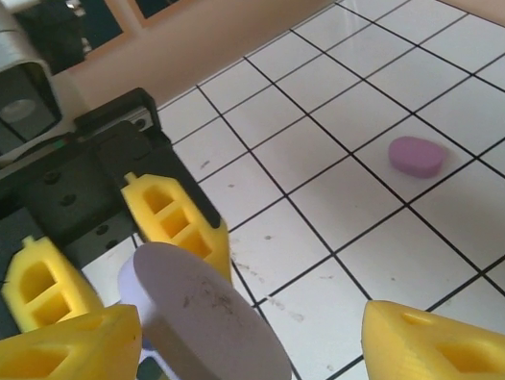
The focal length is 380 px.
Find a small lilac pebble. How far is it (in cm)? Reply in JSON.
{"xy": [417, 157], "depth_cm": 42.9}
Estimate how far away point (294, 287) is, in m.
0.407
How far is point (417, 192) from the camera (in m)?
0.428
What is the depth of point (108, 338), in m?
0.074
